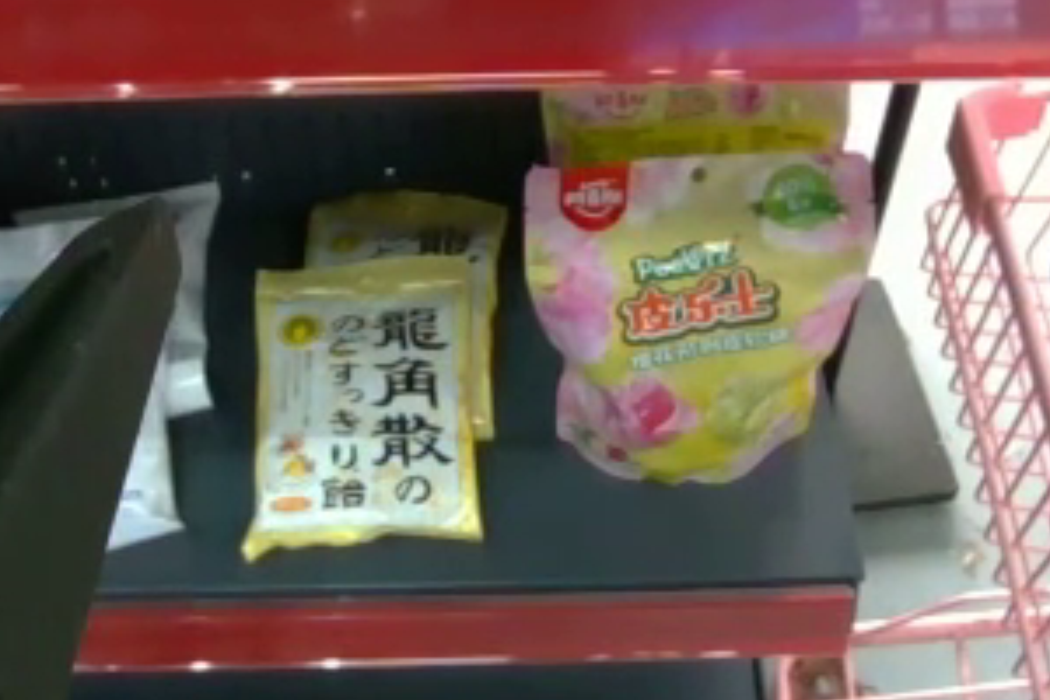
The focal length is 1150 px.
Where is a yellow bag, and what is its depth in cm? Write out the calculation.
Position in the image: (362, 327)
Endpoints: (351, 263), (362, 539)
Size in the image = sqrt((362 - 351)**2 + (539 - 263)**2) = 276 px
True size ~ 17.4 cm
Depth = focal length * true size / size in the image = 1150 * 17.4 / 276 = 72.5 cm
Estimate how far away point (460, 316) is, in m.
0.709
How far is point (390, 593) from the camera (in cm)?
64.7
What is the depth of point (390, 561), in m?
0.656
